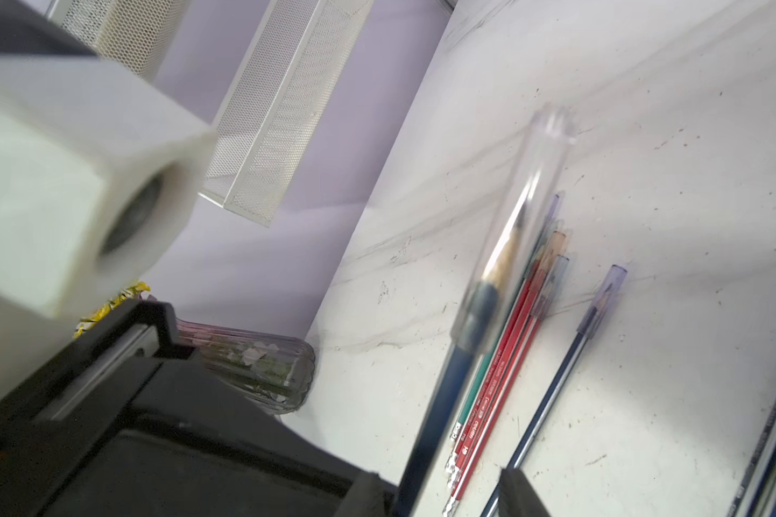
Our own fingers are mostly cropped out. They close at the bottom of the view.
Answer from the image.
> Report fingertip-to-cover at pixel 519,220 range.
Estimated at 2.7 inches.
